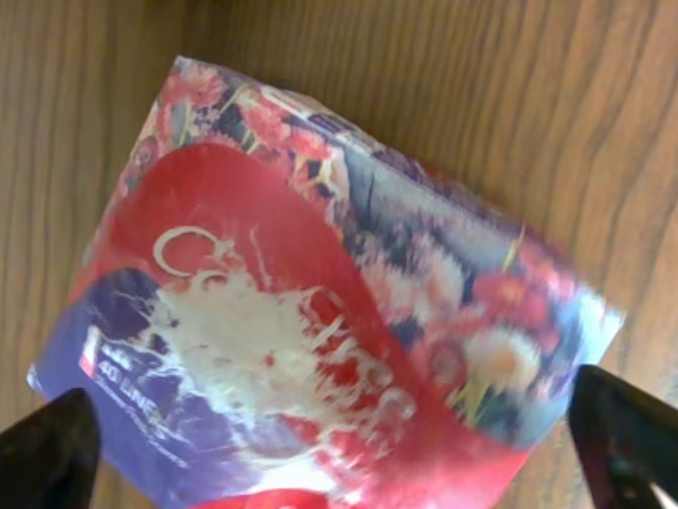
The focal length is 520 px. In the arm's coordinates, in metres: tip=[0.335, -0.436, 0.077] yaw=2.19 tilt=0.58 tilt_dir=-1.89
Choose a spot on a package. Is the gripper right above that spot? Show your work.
Package: at (326, 337)
Going straight down, the gripper lands at: (362, 386)
Offset right in the picture ≈ -0.008 m
Offset up in the picture ≈ 0.012 m
Picture right, in the arm's axes = (cos(yaw), sin(yaw)) = (cos(2.19), sin(2.19)) = (-0.580, 0.814)
Picture up, in the arm's axes = (-sin(yaw), cos(yaw)) = (-0.814, -0.580)
Move = offset right · picture right + offset up · picture up = -0.008 · (-0.580, 0.814) + 0.012 · (-0.814, -0.580) = (-0.005, -0.013) m
Goal = tip + move = (0.335, -0.436) + (-0.005, -0.013) = (0.330, -0.449) m
Distance to move = √((-0.005)² + (-0.013)²) = 0.014 m
Lined up (within 0.02 m)? 0.014 < 0.02, so yes
